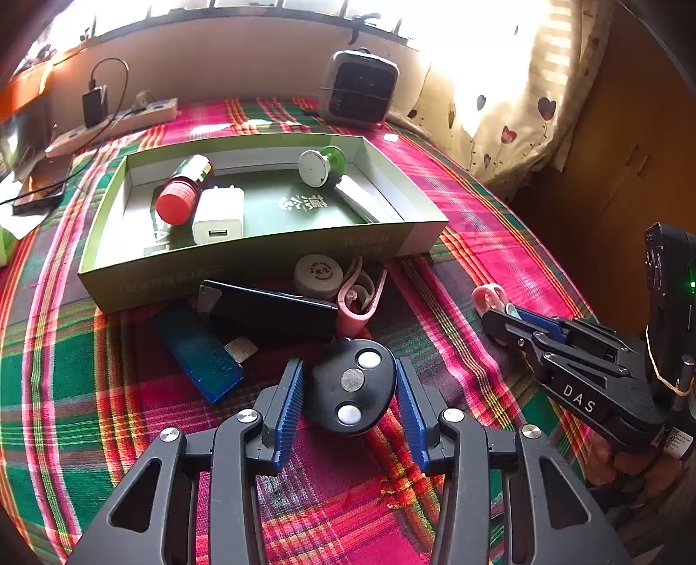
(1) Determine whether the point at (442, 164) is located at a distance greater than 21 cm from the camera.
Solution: yes
